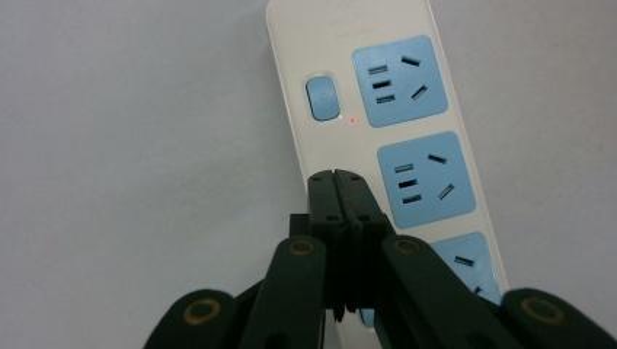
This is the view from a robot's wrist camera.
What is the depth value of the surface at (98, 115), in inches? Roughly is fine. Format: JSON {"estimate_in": 6}
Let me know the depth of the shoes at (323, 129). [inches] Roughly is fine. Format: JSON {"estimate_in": null}
